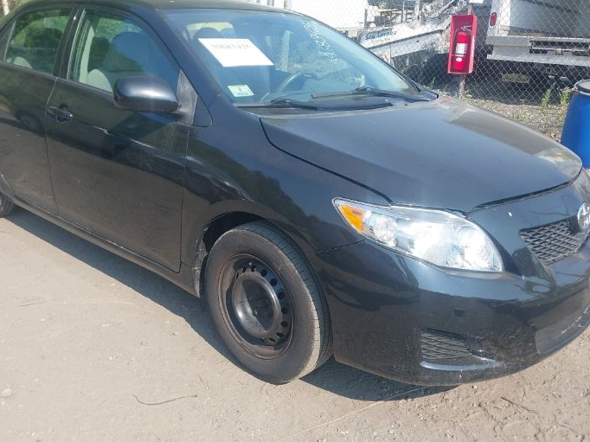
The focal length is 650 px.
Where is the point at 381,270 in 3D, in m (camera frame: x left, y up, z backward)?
(-0.34, -0.19, -2.52)

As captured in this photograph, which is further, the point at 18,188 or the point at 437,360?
the point at 18,188

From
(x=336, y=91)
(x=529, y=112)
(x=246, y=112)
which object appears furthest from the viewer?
(x=529, y=112)

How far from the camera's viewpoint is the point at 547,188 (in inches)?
113

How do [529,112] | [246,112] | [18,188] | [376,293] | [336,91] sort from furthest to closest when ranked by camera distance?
1. [529,112]
2. [18,188]
3. [336,91]
4. [246,112]
5. [376,293]

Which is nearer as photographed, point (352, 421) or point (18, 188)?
point (352, 421)

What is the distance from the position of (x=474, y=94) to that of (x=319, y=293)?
29.6ft

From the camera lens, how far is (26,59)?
14.2ft

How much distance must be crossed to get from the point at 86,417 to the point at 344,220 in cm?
144

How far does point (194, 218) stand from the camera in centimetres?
314

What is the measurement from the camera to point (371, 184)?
8.62ft

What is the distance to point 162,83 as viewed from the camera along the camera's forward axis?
315 centimetres

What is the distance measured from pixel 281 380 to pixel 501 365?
97 cm

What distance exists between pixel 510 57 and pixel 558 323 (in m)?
8.12

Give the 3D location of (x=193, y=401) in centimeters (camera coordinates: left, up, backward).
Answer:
(47, -83, -300)

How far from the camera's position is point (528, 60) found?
979 centimetres

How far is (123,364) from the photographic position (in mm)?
3268

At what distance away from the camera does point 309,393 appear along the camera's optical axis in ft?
10.2

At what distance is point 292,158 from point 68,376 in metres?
1.53

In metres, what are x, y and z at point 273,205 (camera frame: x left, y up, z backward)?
(0.09, 0.07, -2.78)

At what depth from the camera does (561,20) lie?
12275mm

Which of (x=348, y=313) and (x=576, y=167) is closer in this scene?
(x=348, y=313)

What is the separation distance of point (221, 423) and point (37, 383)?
3.08 ft
